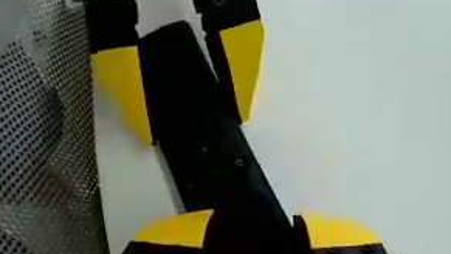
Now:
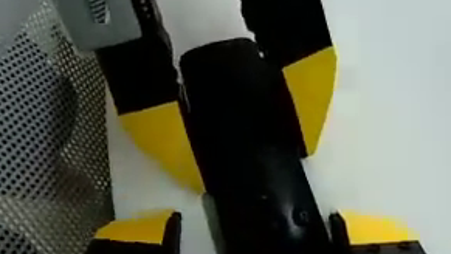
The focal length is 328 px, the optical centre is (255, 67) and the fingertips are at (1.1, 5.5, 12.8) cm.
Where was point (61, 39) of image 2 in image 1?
[47, 49]
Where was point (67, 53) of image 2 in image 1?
[53, 62]
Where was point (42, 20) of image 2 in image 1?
[31, 31]
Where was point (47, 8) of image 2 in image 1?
[34, 18]
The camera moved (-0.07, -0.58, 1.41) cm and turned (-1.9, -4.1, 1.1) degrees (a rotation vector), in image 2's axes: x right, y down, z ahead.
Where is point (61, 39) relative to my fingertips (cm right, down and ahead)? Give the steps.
Same point in image 1: (47, 49)
Lens distortion: too large to triangulate
Depth ≈ 15.9 cm
Right of the camera ≈ -10.8 cm
Down from the camera ≈ -1.6 cm
From the fingertips = (right, down, depth) - fingertips = (-10.8, -1.6, 15.9) - (1.1, 5.5, 12.8) = (-11.9, -7.1, 3.1) cm
Would the fingertips close on that exact spot? no
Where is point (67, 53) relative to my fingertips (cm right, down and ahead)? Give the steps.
Same point in image 1: (53, 62)
Lens distortion: too large to triangulate
Depth ≈ 15.8 cm
Right of the camera ≈ -10.3 cm
Down from the camera ≈ -0.8 cm
From the fingertips = (right, down, depth) - fingertips = (-10.3, -0.8, 15.8) - (1.1, 5.5, 12.8) = (-11.4, -6.3, 3.0) cm
Would the fingertips close on that exact spot? no
